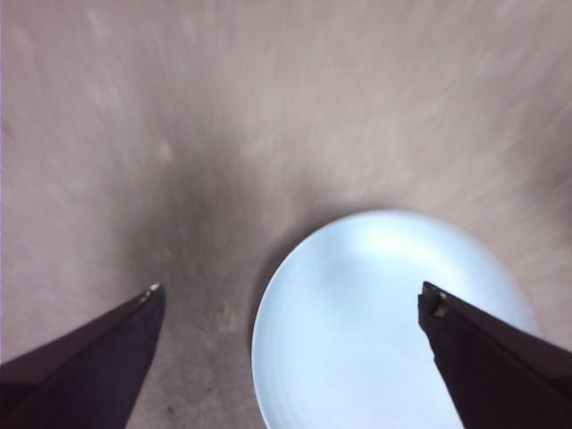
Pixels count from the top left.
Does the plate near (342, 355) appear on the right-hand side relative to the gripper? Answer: Yes.
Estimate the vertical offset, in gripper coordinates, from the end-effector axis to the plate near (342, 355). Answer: Down 0.132 metres.
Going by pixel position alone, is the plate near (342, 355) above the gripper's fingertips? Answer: No.
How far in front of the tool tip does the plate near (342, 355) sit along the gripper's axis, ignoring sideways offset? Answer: 0.132 metres.
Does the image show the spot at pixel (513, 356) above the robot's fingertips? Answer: No.
